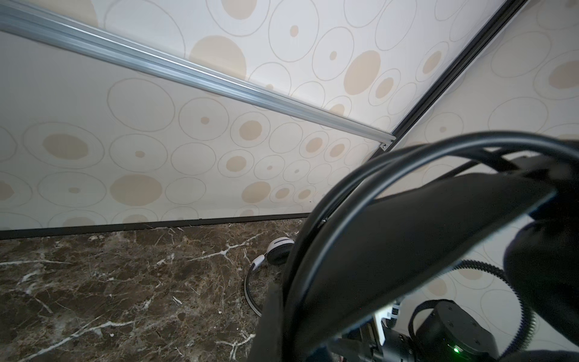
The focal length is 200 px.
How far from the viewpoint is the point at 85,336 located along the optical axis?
0.37 m

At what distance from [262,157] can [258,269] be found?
324mm

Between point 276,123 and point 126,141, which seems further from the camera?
point 276,123

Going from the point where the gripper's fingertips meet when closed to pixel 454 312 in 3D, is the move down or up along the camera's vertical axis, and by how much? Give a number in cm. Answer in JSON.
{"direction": "down", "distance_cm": 11.0}

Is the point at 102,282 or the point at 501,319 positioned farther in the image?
the point at 501,319

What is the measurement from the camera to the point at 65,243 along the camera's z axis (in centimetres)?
44.9

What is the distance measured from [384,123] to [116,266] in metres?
0.85

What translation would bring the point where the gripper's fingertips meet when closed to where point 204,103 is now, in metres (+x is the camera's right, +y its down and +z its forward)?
(-0.172, -0.202, 0.329)

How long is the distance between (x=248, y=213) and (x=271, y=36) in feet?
1.78

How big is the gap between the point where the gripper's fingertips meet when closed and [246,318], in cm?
52.0

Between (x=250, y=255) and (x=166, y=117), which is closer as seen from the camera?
(x=166, y=117)

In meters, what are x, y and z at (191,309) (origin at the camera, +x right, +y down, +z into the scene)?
(-0.224, 0.285, 0.478)

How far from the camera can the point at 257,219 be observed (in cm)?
76.8

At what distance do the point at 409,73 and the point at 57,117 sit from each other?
0.80m

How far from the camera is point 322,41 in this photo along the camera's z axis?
1.380 ft

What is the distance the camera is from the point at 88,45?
274 mm

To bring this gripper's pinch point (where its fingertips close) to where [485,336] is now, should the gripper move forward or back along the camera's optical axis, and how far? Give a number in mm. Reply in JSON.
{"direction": "forward", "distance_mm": 152}

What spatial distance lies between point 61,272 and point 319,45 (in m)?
0.69

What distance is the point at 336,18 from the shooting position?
15.73 inches

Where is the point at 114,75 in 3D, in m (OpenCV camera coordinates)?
(-0.284, -0.162, 0.334)

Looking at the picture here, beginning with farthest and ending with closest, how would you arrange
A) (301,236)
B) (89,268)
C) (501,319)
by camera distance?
(501,319)
(89,268)
(301,236)

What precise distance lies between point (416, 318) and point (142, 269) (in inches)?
23.17

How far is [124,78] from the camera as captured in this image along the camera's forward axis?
34.1 centimetres

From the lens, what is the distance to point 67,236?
45.8 cm

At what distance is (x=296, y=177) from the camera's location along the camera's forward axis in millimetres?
734

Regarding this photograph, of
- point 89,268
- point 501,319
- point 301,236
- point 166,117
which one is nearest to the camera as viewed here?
point 301,236

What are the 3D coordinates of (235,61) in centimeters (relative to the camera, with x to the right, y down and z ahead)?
(-9.7, -21.3, 38.6)
